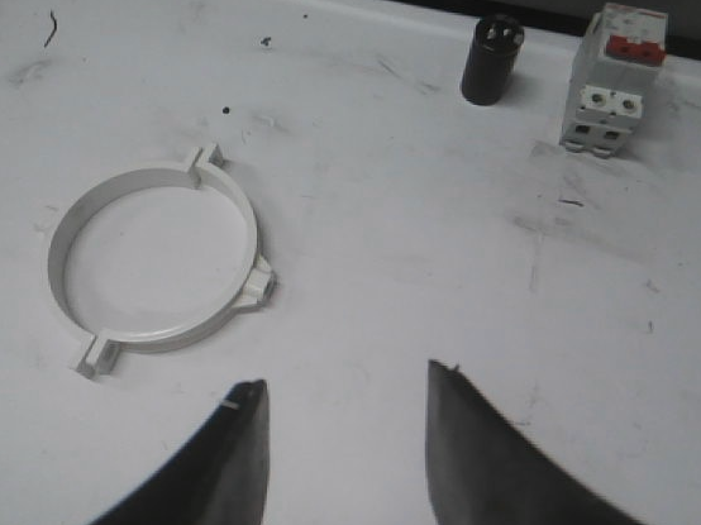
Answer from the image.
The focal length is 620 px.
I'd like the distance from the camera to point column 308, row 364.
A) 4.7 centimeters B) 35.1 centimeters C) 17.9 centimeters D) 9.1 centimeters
B) 35.1 centimeters
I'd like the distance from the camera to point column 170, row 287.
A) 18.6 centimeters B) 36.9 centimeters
B) 36.9 centimeters
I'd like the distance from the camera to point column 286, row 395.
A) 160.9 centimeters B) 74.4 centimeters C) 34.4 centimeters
C) 34.4 centimeters
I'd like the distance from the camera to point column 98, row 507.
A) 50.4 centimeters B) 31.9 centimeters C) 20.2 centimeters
B) 31.9 centimeters
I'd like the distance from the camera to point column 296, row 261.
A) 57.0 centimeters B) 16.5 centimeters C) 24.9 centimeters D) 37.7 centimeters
D) 37.7 centimeters
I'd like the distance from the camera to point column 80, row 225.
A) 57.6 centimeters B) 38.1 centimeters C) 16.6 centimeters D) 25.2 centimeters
B) 38.1 centimeters
